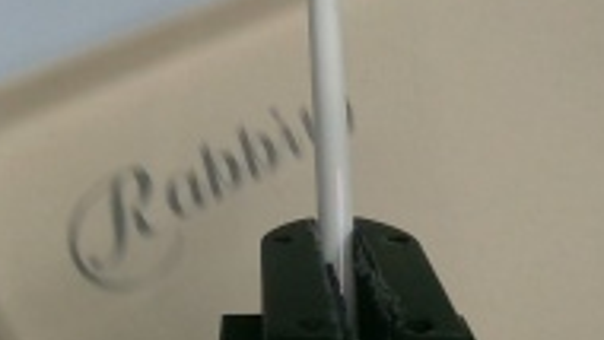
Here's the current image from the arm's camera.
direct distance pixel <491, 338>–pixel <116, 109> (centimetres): 12.9
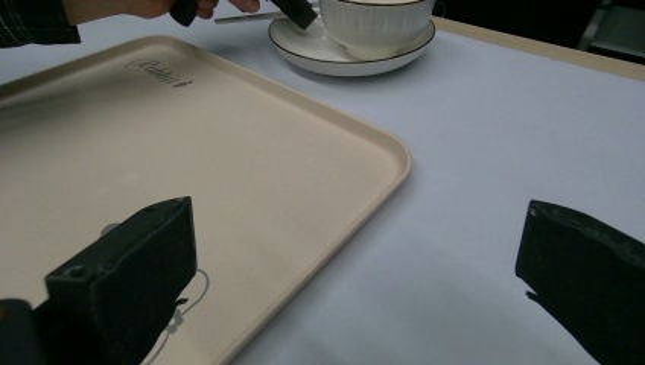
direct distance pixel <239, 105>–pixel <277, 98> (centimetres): 3.6
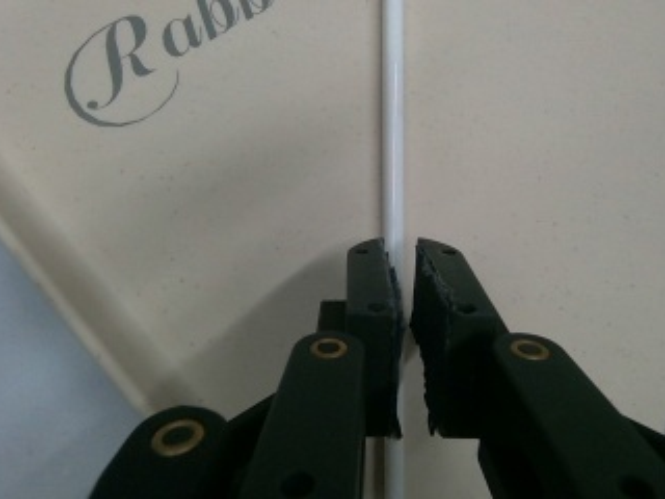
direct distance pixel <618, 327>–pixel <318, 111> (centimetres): 10.7
